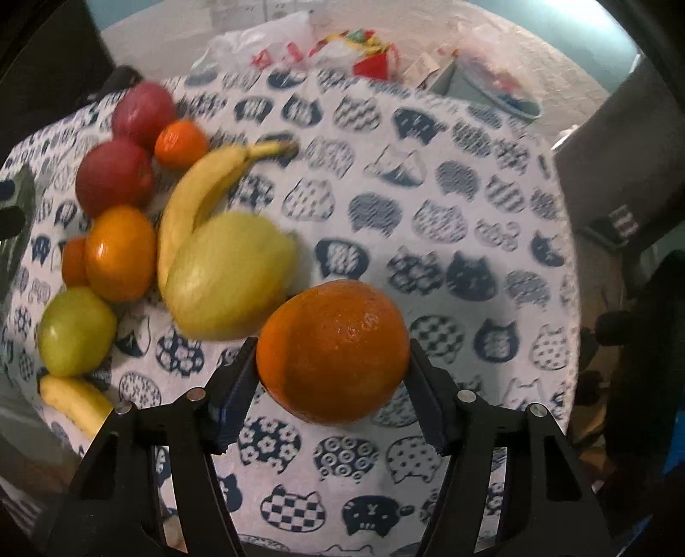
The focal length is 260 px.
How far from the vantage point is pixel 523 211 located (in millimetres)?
186

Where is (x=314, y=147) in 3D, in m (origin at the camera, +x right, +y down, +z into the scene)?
(-0.014, -0.110, 0.204)

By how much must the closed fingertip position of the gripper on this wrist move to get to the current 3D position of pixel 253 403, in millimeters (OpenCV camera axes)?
(-52, 46, 24)

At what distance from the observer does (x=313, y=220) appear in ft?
0.632

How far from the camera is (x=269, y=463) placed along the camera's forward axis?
13.6 cm

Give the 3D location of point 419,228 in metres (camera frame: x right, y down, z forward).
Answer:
(0.068, -0.038, 0.192)

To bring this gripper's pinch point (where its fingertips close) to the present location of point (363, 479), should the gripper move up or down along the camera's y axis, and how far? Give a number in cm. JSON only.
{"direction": "down", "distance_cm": 9.6}

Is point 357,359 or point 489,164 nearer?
point 357,359

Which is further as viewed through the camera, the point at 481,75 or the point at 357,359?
the point at 481,75

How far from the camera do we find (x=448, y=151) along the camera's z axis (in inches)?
7.74

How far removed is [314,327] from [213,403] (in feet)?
0.136

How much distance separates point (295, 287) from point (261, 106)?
17.7 centimetres

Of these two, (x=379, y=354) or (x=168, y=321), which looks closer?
(x=379, y=354)

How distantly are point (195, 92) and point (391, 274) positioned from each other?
0.883 ft

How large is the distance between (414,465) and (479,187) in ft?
0.742

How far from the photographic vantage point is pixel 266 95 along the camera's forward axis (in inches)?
8.14

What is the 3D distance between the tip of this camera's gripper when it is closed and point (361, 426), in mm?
67

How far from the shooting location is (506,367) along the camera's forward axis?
0.515 feet

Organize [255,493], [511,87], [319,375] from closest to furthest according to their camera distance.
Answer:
[319,375] < [255,493] < [511,87]

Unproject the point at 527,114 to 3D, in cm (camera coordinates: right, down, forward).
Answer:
(43.0, -35.7, 37.3)

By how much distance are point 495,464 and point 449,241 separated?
18.6 centimetres

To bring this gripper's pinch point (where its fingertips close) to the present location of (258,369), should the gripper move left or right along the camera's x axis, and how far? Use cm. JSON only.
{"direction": "left", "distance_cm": 2.9}

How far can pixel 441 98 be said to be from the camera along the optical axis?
203 millimetres

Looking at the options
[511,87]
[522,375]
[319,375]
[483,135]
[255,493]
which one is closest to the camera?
[319,375]

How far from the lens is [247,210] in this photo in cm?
19.3

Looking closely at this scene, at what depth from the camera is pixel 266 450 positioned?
140mm

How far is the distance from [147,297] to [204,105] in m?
0.192
